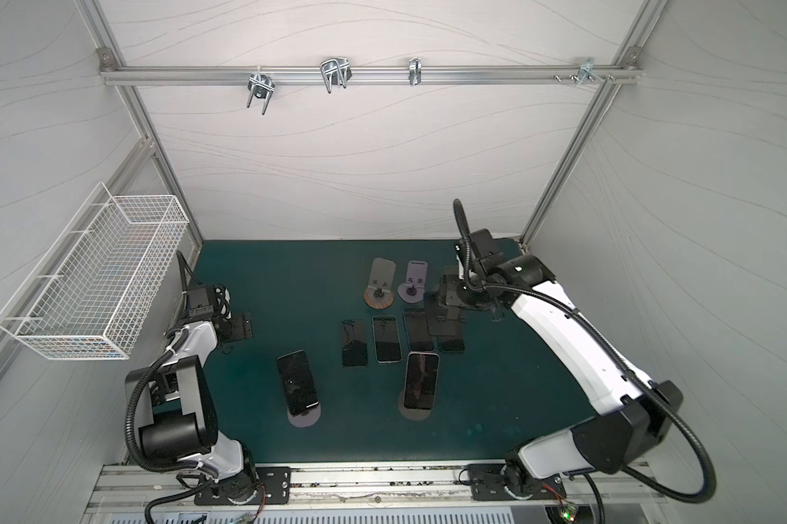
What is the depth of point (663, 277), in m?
0.73
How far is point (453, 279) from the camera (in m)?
0.71
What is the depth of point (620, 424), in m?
0.41
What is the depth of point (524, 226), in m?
1.24
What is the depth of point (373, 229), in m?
1.25
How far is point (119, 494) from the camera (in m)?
0.74
